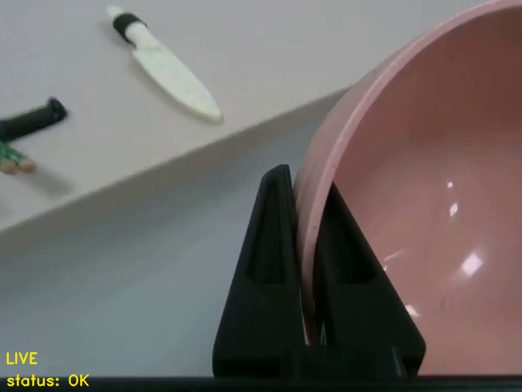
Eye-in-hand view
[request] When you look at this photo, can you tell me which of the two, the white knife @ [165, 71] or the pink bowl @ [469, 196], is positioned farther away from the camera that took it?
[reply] white knife
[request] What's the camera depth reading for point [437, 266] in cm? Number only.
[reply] 17.2
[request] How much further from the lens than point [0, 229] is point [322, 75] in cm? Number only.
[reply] 11.0
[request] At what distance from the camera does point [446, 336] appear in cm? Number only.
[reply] 16.4
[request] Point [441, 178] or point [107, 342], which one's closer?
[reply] point [441, 178]
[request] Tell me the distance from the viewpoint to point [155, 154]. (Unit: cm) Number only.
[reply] 23.1
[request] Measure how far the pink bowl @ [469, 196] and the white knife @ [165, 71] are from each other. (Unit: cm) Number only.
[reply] 23.5
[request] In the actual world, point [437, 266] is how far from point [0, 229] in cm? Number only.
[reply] 22.6
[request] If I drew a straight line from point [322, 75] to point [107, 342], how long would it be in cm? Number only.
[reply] 26.9
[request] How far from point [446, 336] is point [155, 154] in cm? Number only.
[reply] 19.3
